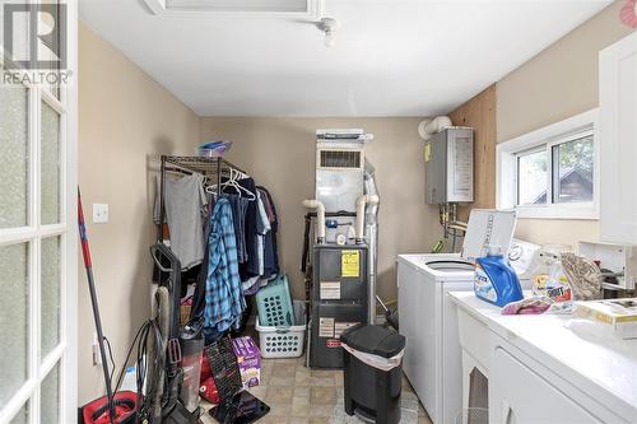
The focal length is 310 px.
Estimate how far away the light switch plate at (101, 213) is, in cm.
175.8
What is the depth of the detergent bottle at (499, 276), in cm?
131.3
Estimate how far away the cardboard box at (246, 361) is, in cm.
221.5
